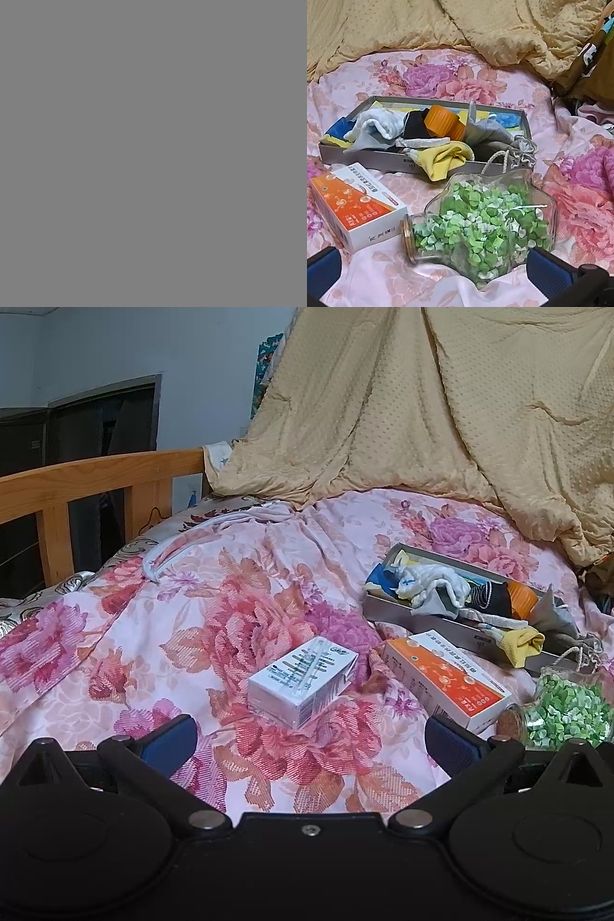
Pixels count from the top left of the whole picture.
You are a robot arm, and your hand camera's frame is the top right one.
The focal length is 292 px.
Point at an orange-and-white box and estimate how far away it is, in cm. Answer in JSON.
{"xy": [360, 205], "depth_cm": 32.4}
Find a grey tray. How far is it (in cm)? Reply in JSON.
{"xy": [367, 154], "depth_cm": 44.7}
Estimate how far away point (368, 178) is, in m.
0.37
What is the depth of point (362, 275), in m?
0.28
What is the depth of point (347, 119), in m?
0.56
